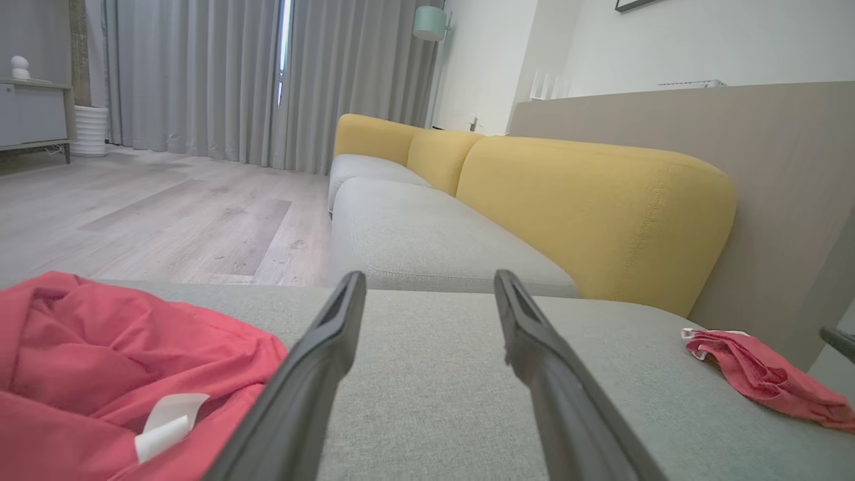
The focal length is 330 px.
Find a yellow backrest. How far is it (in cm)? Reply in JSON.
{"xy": [622, 209], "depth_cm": 76.5}
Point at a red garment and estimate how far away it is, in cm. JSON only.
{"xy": [108, 348], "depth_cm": 18.7}
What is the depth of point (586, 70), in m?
1.713
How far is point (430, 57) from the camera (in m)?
3.311
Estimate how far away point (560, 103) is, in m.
1.491
